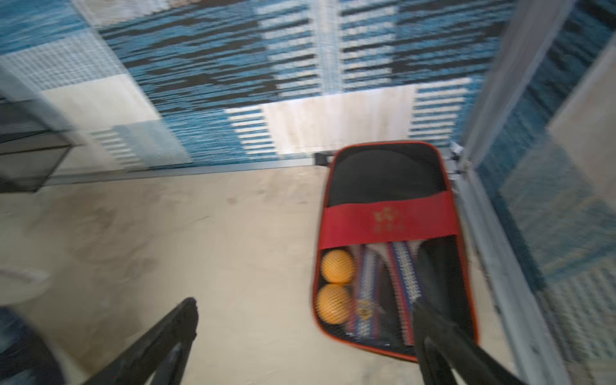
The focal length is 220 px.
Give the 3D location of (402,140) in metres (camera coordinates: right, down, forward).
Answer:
(0.162, -0.077, 0.359)

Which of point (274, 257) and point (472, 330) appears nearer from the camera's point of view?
point (472, 330)

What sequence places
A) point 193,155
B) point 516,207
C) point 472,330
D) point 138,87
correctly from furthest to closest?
1. point 193,155
2. point 138,87
3. point 516,207
4. point 472,330

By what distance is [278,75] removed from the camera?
34.3cm

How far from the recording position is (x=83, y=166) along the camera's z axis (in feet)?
1.87

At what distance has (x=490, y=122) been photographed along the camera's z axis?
1.063ft

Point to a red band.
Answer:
[390, 220]

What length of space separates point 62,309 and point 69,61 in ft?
1.26

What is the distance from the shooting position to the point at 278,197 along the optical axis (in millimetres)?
391

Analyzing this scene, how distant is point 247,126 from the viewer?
1.394ft

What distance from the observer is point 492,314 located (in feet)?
0.79

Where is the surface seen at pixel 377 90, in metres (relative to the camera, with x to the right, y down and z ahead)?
(0.116, -0.146, 0.341)

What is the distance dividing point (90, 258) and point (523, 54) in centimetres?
72.7

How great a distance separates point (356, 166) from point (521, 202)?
22.2cm

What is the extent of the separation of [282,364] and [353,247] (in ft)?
0.50

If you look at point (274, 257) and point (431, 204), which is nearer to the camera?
point (431, 204)

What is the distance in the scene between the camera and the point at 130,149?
50.7 cm

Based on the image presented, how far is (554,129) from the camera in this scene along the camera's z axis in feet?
0.77
